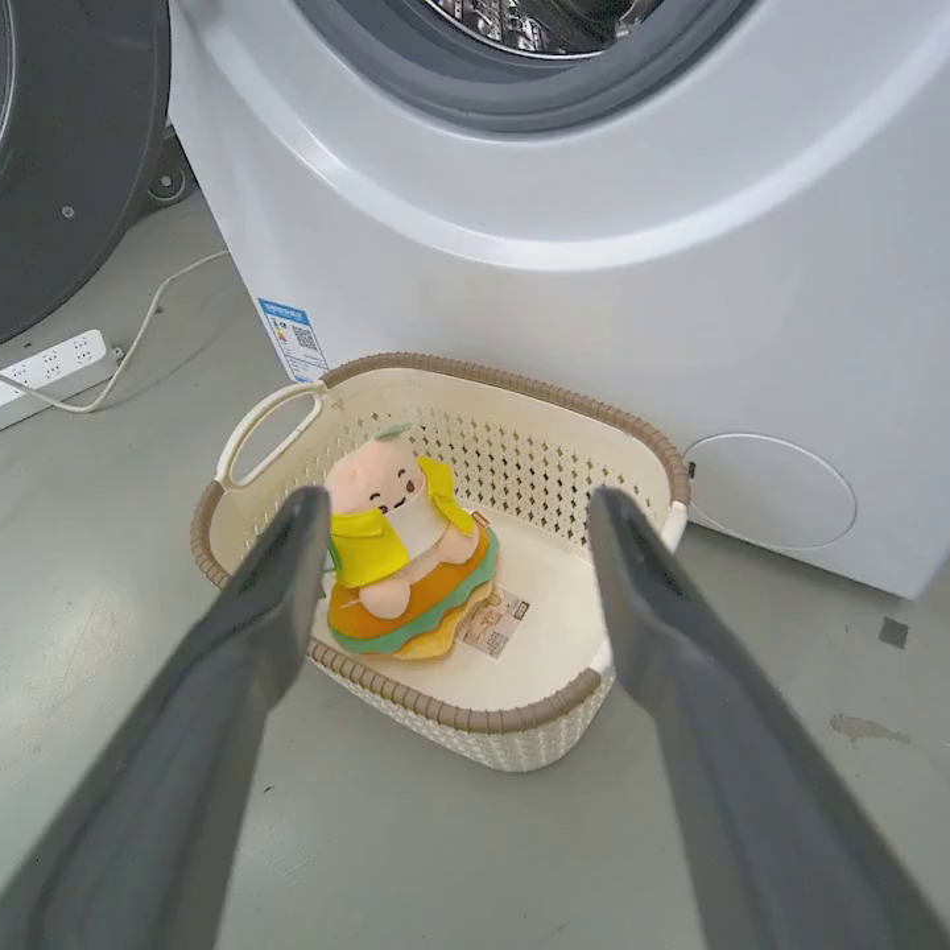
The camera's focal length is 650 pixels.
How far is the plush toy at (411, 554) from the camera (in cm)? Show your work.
Actual size ≈ 15.3 cm
Endpoints: (410, 446), (413, 657)
Apparent size = √((413 - 410)² + (657 - 446)²) = 211 px
Distance = focal length · actual size / apparent size = 650 · 15.3 / 211 = 47.1 cm
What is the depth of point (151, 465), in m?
0.738
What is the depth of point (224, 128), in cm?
49.7
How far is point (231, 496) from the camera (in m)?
0.465
